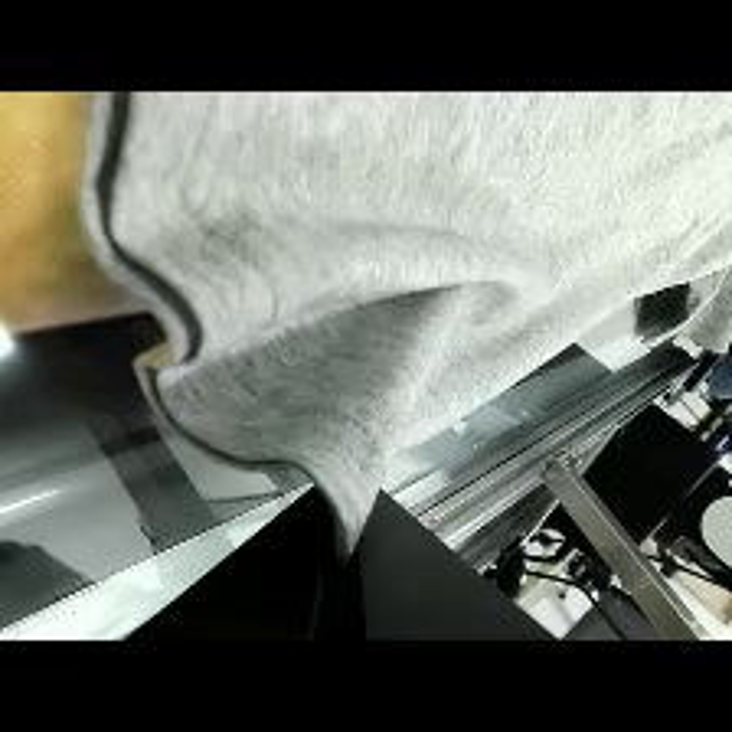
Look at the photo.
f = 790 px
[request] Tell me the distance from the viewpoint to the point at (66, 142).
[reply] The camera is 11.3 cm from the point at (66, 142).
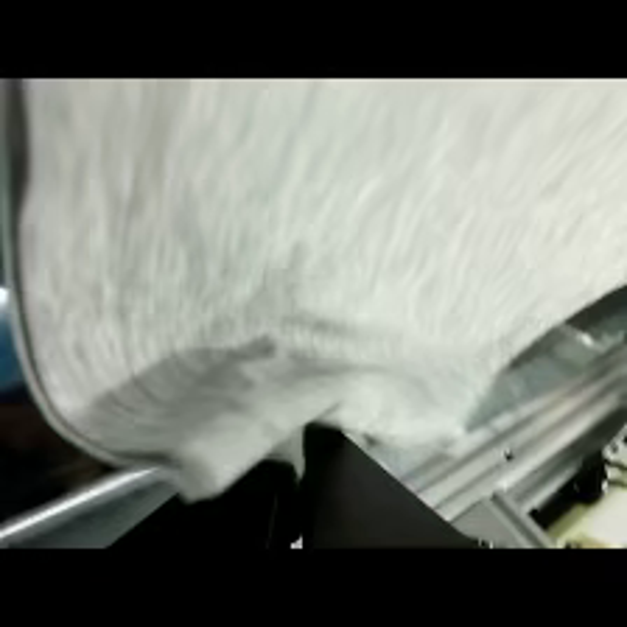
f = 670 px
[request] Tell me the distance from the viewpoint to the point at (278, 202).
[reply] The camera is 11.2 cm from the point at (278, 202).
